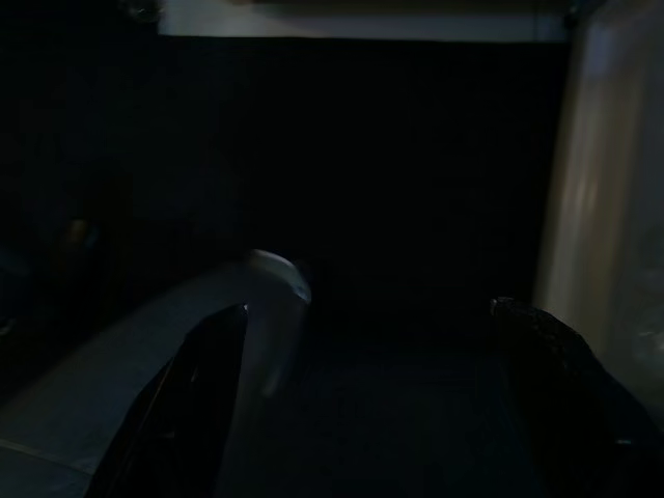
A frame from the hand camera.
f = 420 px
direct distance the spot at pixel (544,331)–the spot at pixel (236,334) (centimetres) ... 6.8
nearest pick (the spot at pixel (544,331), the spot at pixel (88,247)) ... spot at pixel (544,331)
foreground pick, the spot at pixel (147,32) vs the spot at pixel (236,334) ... spot at pixel (236,334)
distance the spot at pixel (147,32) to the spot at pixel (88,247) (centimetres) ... 36.2
